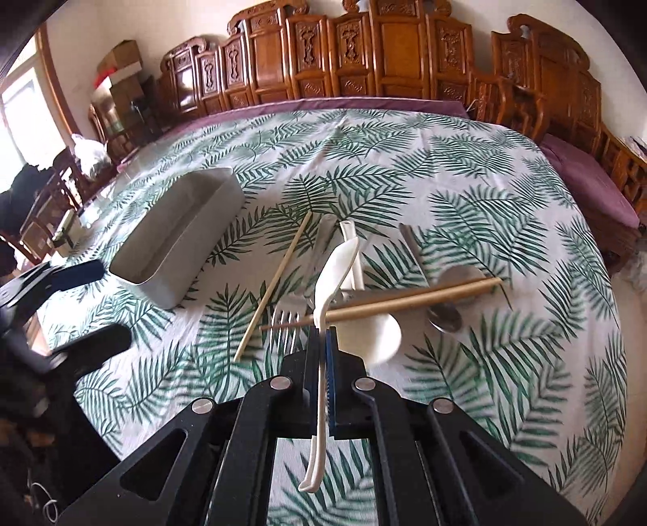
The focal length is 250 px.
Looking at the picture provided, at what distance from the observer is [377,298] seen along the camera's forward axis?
0.673 ft

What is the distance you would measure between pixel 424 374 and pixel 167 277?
0.855 feet

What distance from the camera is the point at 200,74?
1.099 m

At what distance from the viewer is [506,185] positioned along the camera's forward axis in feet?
0.969

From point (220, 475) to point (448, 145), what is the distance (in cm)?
51.5

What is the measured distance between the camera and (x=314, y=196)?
1.069ft

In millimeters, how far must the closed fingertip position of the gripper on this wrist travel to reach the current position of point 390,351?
66

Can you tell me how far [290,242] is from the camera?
0.280 meters

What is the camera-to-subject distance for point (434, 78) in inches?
31.32

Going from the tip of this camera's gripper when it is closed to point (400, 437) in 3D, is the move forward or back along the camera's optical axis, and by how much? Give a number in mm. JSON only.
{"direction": "back", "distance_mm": 75}

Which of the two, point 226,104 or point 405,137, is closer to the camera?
point 405,137

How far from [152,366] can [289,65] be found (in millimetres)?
1410

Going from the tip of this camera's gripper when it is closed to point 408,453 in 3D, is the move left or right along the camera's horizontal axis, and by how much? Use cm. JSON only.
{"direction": "right", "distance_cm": 2.1}

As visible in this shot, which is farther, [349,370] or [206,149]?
[206,149]

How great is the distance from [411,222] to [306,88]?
3.942 ft

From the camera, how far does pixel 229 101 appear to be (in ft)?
3.934

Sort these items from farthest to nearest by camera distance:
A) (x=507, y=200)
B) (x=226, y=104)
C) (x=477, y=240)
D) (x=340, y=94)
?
1. (x=226, y=104)
2. (x=340, y=94)
3. (x=507, y=200)
4. (x=477, y=240)

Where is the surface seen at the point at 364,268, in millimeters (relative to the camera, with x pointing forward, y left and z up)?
(244, -42, 5)

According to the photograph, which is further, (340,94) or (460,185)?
(340,94)

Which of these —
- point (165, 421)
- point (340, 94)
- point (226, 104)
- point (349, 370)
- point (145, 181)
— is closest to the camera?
point (349, 370)

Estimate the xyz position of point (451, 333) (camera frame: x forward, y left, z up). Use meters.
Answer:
(0.189, -0.111, -0.052)

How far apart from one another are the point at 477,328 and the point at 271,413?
195mm

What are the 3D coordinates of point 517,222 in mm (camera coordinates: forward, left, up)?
(247, -256, 66)

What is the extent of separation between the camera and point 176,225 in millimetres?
345

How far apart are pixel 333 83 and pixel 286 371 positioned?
133.2cm

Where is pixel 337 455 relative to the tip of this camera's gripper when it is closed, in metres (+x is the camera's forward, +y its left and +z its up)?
(0.018, -0.010, -0.098)

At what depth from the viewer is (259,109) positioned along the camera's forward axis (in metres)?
1.051
